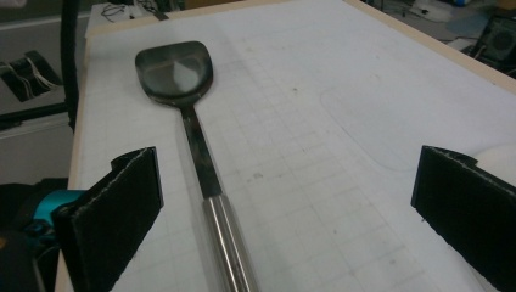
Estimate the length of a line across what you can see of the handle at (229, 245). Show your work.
Real size ≈ 2.1 cm
Edges: (216, 250), (243, 241)
Size in the image = sqrt((243 - 216)^2 + (250 - 241)^2) = 28 px
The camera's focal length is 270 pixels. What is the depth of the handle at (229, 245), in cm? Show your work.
Depth = focal length * real size / size in the image = 270 * 2.1 / 28 = 20.2 cm
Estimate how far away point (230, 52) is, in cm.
41.8
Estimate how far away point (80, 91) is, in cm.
35.5
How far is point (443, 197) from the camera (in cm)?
7.9
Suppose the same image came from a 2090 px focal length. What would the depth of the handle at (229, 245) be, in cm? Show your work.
Depth = focal length * real size / size in the image = 2090 * 2.1 / 28 = 156.8 cm
